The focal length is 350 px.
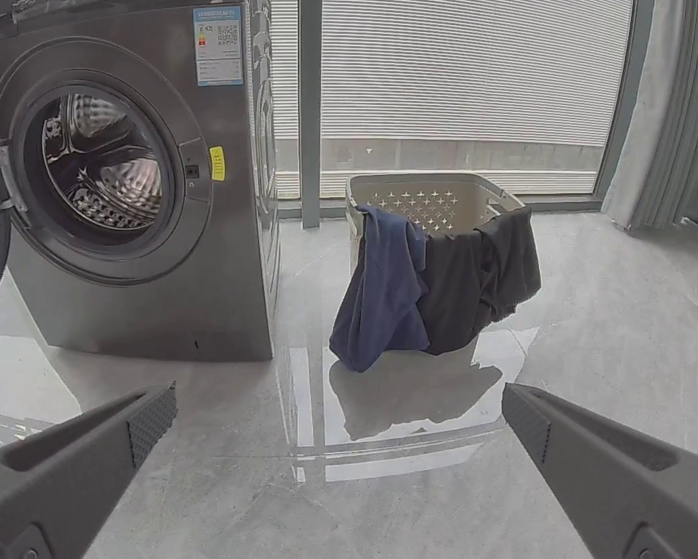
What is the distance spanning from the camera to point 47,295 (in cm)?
62.8

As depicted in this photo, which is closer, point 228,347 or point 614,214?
point 228,347

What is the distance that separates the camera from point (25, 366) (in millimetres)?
687

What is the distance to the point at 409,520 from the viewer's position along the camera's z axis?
0.550 m

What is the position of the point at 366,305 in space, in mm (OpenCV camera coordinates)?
(33, 49, 658)

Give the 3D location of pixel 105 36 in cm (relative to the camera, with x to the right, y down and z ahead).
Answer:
(-34.9, -33.0, 35.4)

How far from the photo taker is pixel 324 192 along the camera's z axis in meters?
1.405

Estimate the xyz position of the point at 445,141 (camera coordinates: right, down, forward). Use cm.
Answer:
(40.1, -55.2, 134.0)

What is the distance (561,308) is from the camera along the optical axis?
98.6cm

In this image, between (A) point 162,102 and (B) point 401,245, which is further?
(B) point 401,245

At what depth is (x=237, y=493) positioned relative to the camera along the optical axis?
569mm

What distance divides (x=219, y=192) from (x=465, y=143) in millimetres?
1163

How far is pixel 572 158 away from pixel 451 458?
1.511 meters

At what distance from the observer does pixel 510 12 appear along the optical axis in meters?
1.039

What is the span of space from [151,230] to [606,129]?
1.935 metres

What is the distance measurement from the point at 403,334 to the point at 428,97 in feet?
3.135

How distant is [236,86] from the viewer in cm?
43.2

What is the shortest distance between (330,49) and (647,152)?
1.376 m

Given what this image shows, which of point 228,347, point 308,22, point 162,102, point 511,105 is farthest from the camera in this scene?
point 511,105

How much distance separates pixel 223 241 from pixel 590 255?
131.7 centimetres

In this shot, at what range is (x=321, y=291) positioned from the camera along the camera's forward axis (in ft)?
3.367

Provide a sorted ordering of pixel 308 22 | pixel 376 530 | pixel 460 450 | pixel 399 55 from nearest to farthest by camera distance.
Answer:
pixel 376 530 < pixel 460 450 < pixel 308 22 < pixel 399 55

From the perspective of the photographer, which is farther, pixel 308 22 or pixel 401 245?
pixel 308 22
